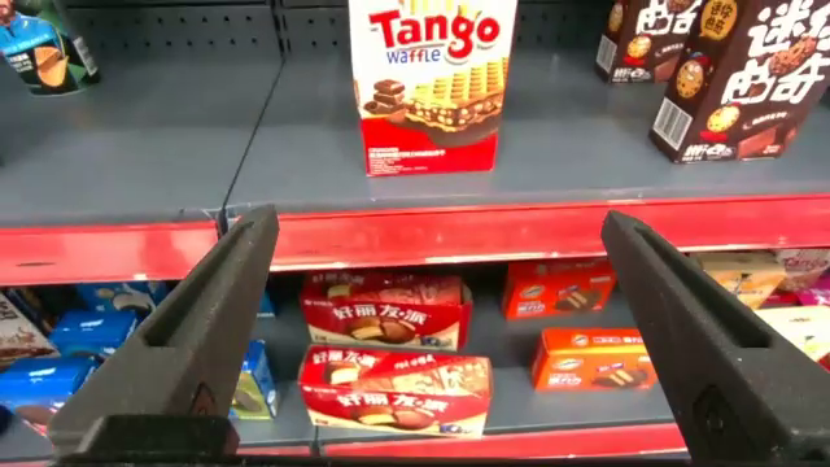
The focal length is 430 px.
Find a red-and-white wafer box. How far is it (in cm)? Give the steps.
Location: (428, 84)
Edge pixels: (354, 88), (505, 88)
Size in the image = 505 - 354 = 151 px
Actual size ≈ 9.7 cm
Depth = focal length × actual size / size in the image = 430 × 9.7 / 151 = 27.6 cm
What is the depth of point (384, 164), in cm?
30.6
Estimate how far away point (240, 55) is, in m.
0.49
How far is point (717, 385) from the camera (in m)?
0.08
